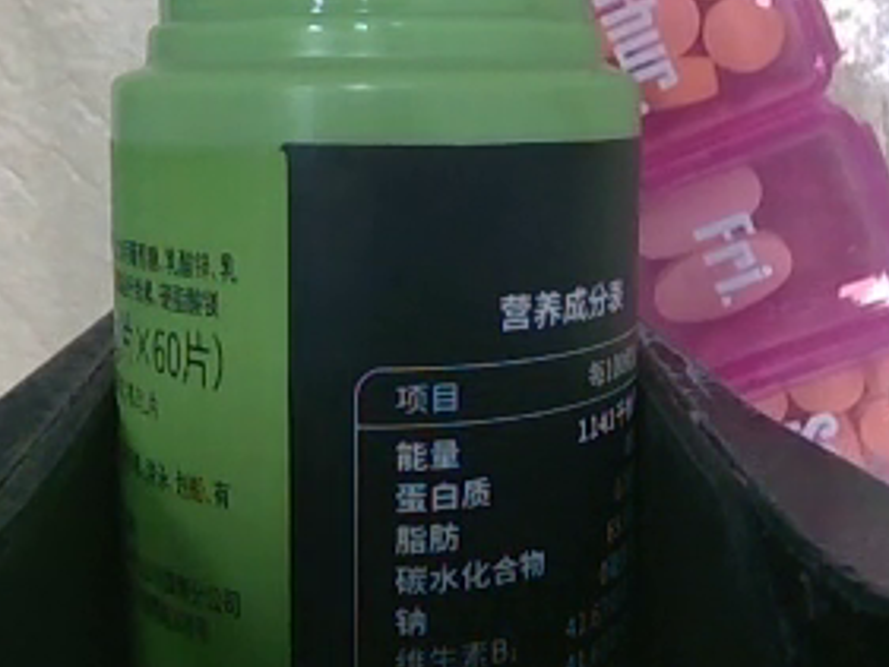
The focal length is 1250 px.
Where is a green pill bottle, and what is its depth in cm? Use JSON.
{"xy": [378, 131], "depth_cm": 9.3}
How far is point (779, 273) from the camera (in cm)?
15.1
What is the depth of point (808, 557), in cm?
7.6
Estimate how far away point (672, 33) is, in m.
0.147
